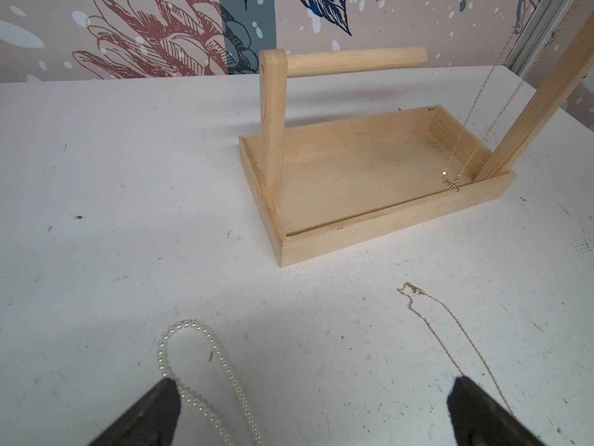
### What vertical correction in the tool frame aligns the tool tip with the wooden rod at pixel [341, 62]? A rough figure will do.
10 cm up

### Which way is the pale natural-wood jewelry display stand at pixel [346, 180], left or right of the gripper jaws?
right

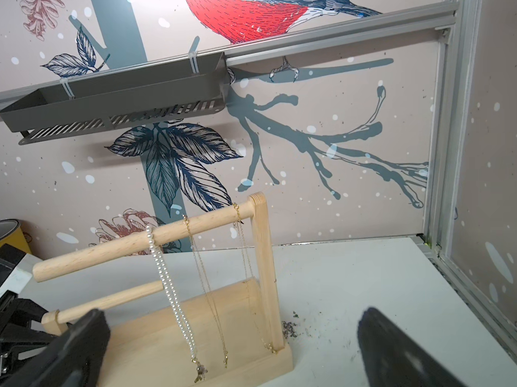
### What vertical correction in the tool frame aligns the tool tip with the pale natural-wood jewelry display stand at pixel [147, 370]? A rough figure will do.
34 cm down

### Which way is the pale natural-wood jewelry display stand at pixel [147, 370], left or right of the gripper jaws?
left

